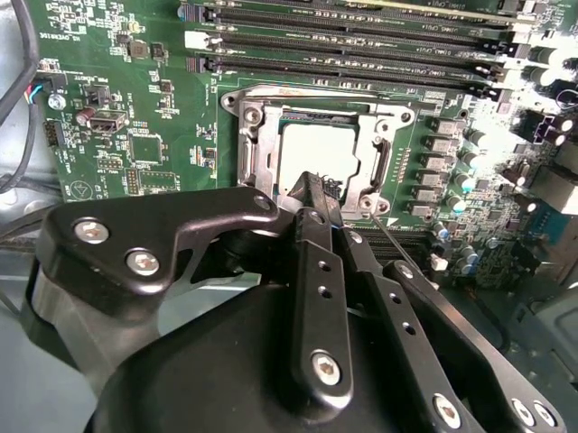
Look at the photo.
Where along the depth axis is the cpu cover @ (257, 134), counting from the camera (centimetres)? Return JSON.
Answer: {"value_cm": 19.0}
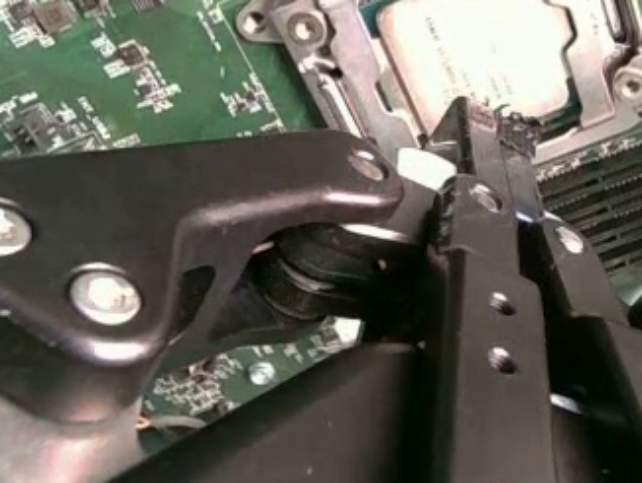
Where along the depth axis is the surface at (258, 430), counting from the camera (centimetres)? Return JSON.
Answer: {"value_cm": 7.4}
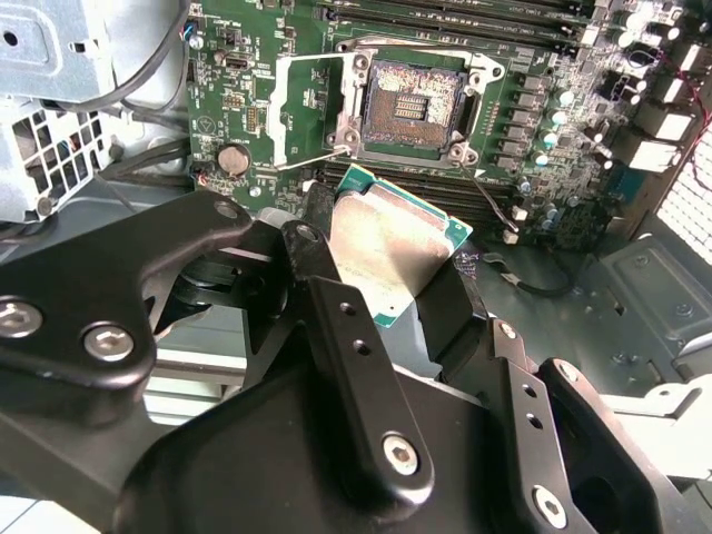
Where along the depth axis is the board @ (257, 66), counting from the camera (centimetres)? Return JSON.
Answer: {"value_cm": 26.8}
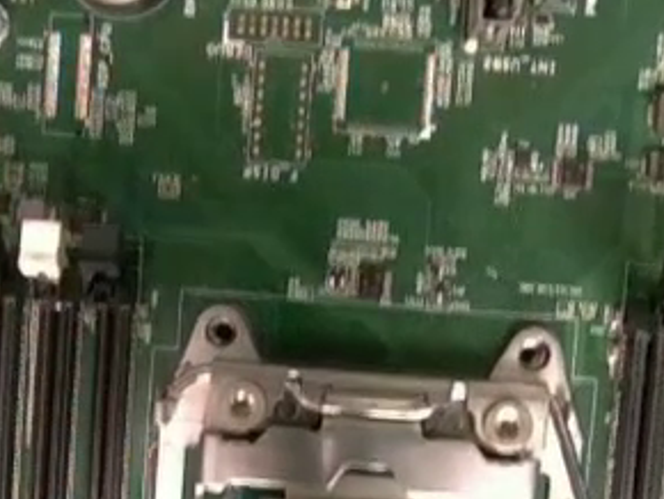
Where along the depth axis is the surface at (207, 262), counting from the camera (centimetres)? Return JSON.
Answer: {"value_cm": 16.3}
